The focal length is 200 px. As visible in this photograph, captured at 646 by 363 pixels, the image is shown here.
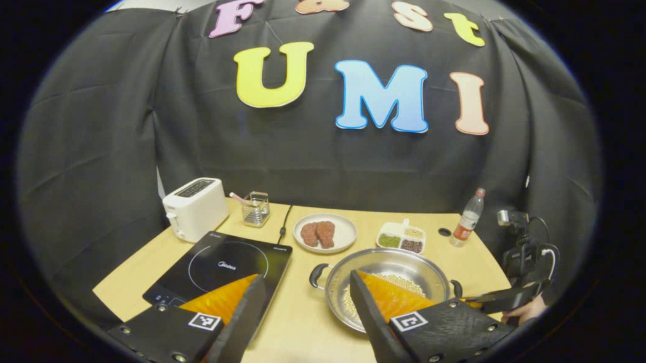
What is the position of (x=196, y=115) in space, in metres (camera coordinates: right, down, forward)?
(-0.601, -0.366, 0.756)

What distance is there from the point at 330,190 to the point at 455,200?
2.020 feet

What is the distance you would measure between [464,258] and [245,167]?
0.980 metres

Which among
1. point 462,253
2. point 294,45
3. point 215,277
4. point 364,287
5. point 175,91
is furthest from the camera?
point 175,91

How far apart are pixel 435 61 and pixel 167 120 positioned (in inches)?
52.95

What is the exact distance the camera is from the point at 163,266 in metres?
0.390

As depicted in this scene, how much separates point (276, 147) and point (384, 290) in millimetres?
767

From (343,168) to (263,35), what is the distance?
2.532 ft

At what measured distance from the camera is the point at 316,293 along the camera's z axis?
0.406 meters

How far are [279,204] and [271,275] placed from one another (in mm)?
486

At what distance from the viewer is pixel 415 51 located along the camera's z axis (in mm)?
575

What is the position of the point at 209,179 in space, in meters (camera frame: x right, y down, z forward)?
(-0.441, -0.009, 0.672)

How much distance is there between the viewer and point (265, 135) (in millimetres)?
783

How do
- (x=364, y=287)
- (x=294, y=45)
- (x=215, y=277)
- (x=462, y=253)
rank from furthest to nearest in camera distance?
1. (x=294, y=45)
2. (x=462, y=253)
3. (x=215, y=277)
4. (x=364, y=287)

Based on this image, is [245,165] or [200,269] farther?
[245,165]

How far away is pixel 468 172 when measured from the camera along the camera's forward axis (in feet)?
2.422

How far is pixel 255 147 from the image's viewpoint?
80.7 cm

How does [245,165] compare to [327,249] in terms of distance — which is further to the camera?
[245,165]

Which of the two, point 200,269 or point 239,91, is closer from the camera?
point 200,269

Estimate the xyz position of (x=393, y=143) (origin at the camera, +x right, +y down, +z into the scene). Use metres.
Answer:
(0.285, -0.175, 0.746)

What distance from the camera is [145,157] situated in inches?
27.92

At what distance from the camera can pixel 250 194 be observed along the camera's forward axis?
725 millimetres

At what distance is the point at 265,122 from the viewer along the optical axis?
76.3cm
